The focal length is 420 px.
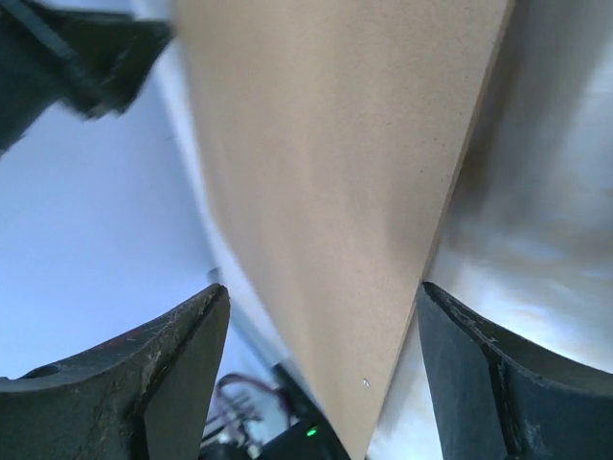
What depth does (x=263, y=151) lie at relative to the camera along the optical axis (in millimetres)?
286

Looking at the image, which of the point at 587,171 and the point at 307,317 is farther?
the point at 307,317

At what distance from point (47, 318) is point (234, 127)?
396 mm

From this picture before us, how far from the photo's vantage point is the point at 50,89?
11.04 inches

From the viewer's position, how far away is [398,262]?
0.637 ft

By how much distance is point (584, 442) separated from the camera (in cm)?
5.1

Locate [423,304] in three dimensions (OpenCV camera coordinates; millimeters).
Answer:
(38, 24, 132)

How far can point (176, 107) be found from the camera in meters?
0.461

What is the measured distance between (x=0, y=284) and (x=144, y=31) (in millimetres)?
366

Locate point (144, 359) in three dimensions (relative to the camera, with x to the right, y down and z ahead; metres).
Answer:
(-0.032, 0.025, 0.083)

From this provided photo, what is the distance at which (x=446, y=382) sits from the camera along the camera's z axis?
107 millimetres

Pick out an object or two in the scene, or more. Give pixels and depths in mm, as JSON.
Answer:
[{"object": "board", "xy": [338, 172], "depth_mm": 213}]

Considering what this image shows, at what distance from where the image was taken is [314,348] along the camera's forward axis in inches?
13.98

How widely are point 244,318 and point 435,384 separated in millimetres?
491

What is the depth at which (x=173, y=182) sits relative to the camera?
0.549 meters

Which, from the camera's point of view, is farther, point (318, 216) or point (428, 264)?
point (318, 216)

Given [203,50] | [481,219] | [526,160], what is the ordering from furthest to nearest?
[203,50] > [481,219] > [526,160]

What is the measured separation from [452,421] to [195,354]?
0.226ft
